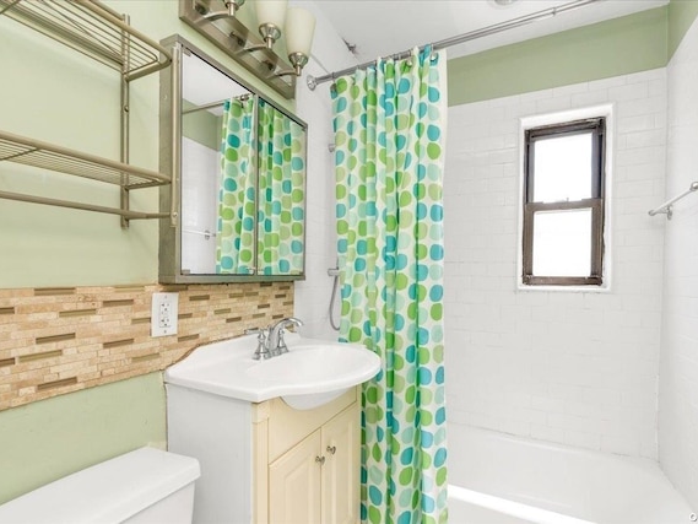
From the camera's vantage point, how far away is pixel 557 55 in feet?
6.59

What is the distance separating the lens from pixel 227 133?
52.4 inches

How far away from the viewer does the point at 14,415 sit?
0.80 meters

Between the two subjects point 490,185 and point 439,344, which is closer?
point 439,344

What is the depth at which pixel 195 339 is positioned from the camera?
1.22 m

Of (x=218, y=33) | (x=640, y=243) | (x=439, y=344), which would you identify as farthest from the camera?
(x=640, y=243)

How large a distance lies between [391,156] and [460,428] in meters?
1.70

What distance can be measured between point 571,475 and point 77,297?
2322 mm

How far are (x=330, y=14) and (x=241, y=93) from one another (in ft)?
3.09

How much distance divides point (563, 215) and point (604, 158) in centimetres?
37

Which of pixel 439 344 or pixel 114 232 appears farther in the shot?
pixel 439 344

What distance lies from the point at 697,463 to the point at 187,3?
8.31 ft

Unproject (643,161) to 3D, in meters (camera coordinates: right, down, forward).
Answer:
(1.56, -0.53, 1.81)

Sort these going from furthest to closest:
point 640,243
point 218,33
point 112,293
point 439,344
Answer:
point 640,243, point 439,344, point 218,33, point 112,293

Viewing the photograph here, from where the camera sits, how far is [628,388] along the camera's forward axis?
1833 mm

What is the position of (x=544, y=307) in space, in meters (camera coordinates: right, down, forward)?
(1.14, 0.27, 2.03)

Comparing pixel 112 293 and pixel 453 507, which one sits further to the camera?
pixel 453 507

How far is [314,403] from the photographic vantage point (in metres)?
1.09

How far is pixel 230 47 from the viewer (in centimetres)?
135

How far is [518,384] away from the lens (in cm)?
208

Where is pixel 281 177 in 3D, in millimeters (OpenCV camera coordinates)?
(-297, -376, 1594)

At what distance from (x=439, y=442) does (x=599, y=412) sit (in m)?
1.05

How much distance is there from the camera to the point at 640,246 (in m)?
1.81
